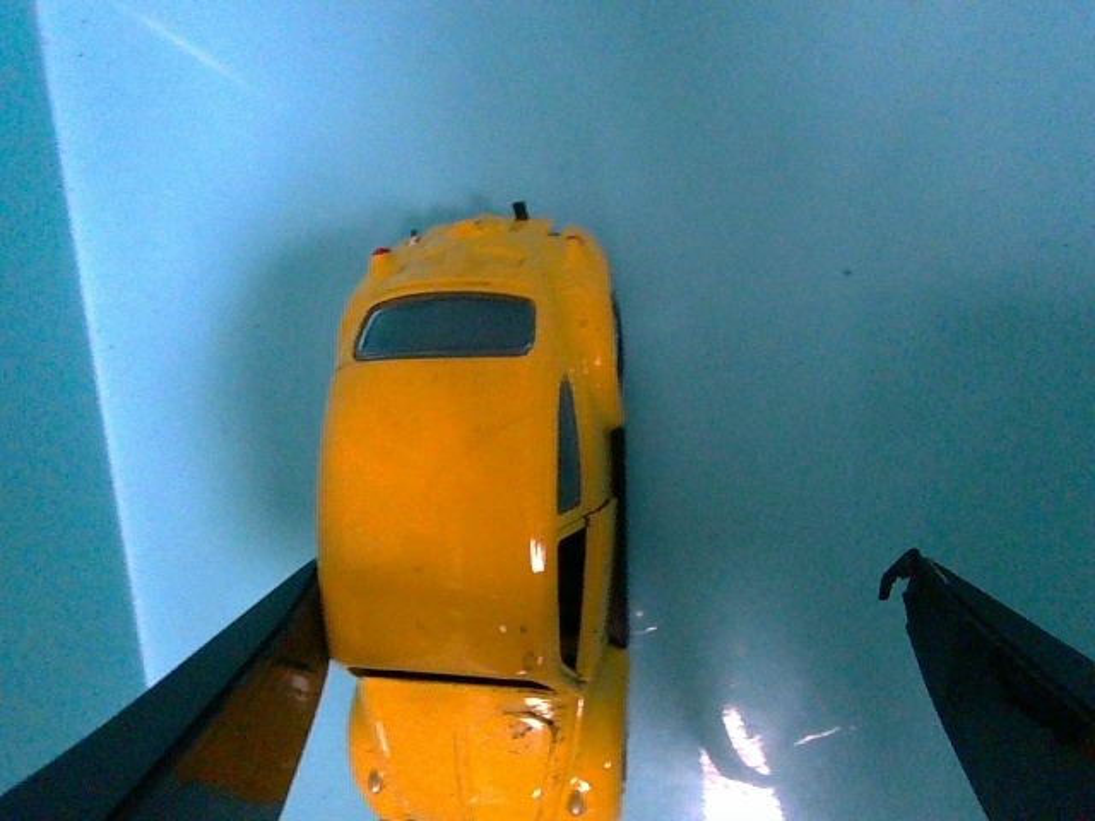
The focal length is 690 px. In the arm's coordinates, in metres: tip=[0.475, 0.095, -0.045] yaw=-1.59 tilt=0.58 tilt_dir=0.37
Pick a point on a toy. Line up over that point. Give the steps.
Toy: pixel (469, 513)
Going straight down, the gripper lands at: (606, 564)
Error right in the image: about -0.013 m
Error up in the image: about 0.010 m
Image right, in the arm's axes = (cos(yaw), sin(yaw)) = (cos(-1.59), sin(-1.59)) = (-0.019, -1.000)
Image up, in the arm's axes = (-sin(yaw), cos(yaw)) = (1.000, -0.019)
Move = error right * image right + error up * image up = -0.013 * (-0.019, -1.000) + 0.010 * (1.000, -0.019) = (0.010, 0.013) m
Target = tip + move = (0.475, 0.095) + (0.010, 0.013) = (0.485, 0.108) m
Length of the move = sqrt(0.010^2 + 0.013^2) = 0.016 m
Lined up to begin with (within 0.02 m)? 0.016 < 0.02, so yes
